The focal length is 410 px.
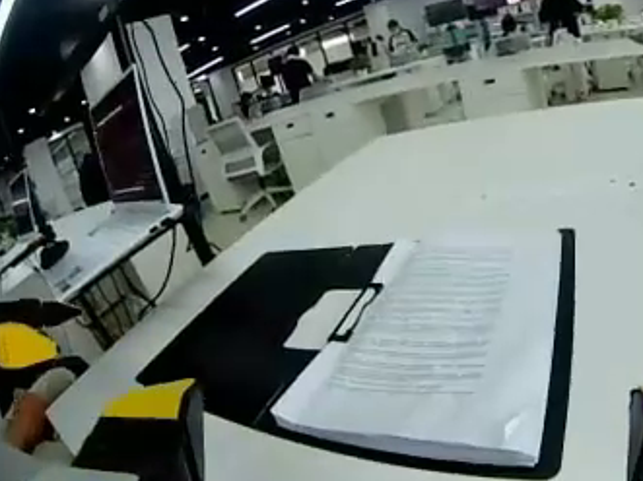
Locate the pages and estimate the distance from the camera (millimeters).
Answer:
(441, 334), 345 millimeters

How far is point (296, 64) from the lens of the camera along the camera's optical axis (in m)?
4.611

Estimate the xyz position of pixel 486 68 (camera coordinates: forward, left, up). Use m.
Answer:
(2.252, -1.001, 1.084)

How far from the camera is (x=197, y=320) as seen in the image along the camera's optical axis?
1.884 ft

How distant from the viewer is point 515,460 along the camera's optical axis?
0.212m

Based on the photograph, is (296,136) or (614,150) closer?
(614,150)

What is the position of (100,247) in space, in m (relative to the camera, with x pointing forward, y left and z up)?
(0.661, 0.402, -0.017)

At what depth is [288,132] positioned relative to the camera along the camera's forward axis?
292.2cm

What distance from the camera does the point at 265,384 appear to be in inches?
15.46

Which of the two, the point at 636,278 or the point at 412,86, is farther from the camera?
the point at 412,86

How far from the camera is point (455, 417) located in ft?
0.837

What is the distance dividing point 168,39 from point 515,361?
5.077 meters

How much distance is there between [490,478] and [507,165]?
0.585m

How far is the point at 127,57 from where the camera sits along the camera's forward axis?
0.666 meters

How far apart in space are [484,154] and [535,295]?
51.0 centimetres

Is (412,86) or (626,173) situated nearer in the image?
(626,173)

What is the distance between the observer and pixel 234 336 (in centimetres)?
50.0

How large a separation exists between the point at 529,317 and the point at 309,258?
1.200ft
